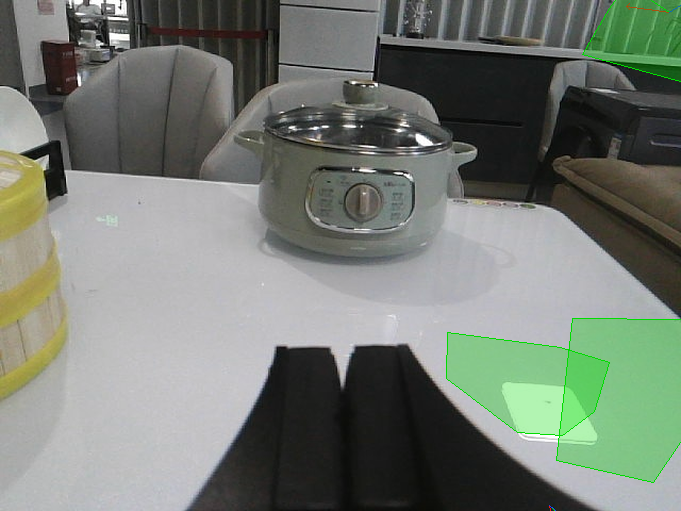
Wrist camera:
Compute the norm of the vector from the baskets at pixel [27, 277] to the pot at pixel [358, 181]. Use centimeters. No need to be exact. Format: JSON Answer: {"value_cm": 32}
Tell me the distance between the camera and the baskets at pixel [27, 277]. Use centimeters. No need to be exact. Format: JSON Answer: {"value_cm": 38}
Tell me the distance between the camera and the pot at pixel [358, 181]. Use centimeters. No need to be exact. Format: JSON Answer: {"value_cm": 56}
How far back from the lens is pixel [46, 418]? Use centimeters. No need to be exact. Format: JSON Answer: {"value_cm": 36}
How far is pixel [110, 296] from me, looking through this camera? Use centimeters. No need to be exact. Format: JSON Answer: {"value_cm": 51}
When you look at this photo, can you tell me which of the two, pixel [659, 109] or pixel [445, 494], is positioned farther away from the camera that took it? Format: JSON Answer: {"value": "pixel [659, 109]"}
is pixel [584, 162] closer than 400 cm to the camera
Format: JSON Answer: {"value": true}
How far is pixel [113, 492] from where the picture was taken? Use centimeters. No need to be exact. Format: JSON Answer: {"value_cm": 31}
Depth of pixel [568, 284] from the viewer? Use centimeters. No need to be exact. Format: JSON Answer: {"value_cm": 62}
